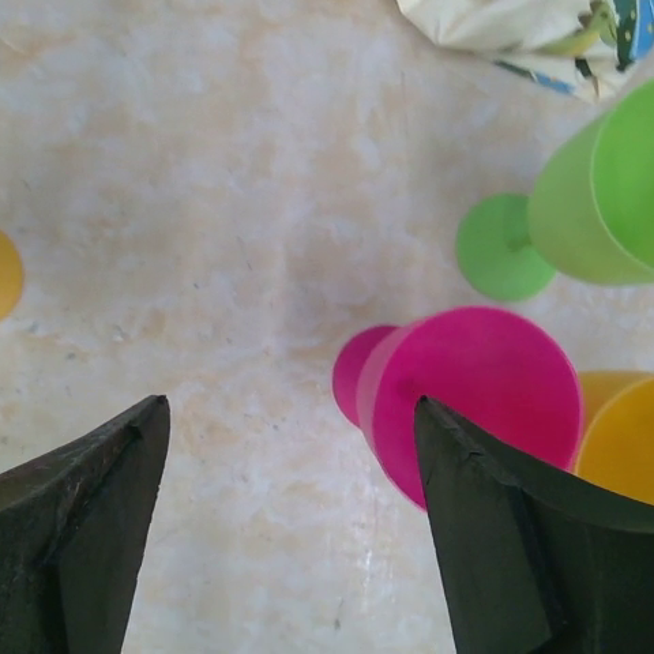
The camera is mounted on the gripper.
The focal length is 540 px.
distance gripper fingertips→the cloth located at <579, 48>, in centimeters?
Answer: roughly 34.1 centimeters
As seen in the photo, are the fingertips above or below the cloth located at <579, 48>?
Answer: below
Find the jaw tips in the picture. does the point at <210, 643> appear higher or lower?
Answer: lower
